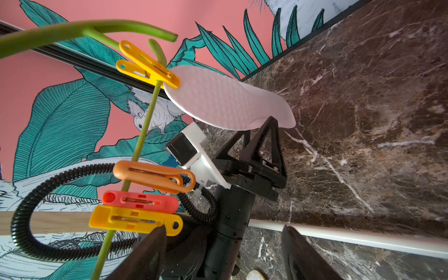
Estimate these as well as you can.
required lateral move for the yellow clothes peg at (112,218): left
the yellow clothes peg at (112,218) camera range (metres): 0.104
